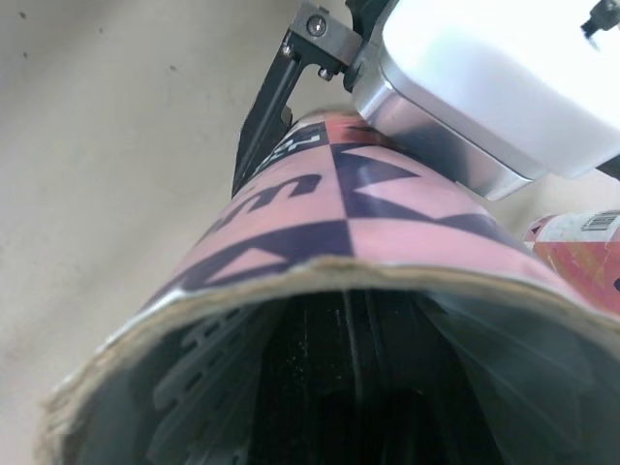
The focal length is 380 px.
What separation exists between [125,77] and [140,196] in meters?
0.05

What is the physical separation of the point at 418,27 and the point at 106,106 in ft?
0.47

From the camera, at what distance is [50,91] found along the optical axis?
5.96 inches

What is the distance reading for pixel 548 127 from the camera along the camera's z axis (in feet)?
0.20

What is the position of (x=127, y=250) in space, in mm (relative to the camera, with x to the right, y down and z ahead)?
(-77, 7, 158)

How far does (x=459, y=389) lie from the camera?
60mm

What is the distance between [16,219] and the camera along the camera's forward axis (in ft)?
0.48

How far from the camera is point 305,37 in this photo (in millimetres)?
110

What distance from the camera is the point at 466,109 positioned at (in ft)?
0.21

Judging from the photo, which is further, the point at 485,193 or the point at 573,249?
the point at 573,249

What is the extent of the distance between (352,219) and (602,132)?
0.150 feet

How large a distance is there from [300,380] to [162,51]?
0.16 meters

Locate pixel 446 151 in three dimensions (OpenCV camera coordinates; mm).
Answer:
(26, -16, 73)

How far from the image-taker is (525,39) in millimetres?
59

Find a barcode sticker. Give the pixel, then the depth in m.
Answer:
(595, 221), 0.175 m

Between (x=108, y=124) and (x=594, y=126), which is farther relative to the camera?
(x=108, y=124)

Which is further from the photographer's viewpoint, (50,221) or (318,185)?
(50,221)

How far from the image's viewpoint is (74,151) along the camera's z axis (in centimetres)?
15.3
